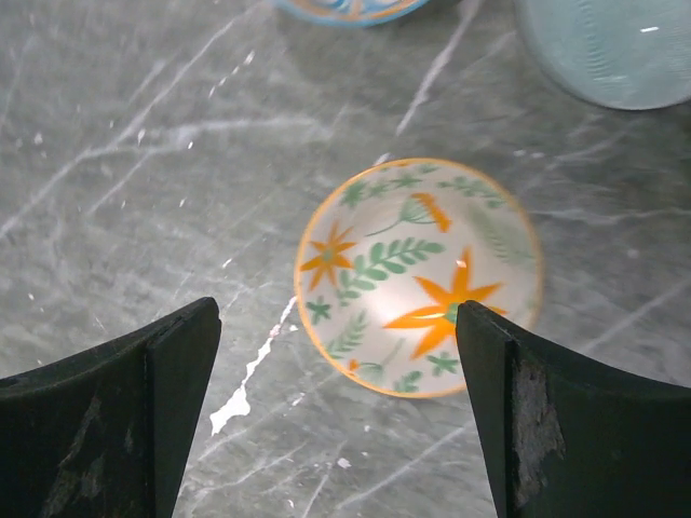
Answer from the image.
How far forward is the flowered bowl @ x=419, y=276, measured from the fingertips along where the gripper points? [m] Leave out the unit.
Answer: 0.070
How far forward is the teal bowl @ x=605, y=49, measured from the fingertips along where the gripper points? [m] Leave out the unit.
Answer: 0.153
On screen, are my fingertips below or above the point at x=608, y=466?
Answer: above
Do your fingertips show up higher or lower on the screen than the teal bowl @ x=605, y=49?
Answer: lower
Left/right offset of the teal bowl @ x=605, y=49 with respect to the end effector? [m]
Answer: right: 0.141
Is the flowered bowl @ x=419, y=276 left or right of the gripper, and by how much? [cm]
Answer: right: 4.2
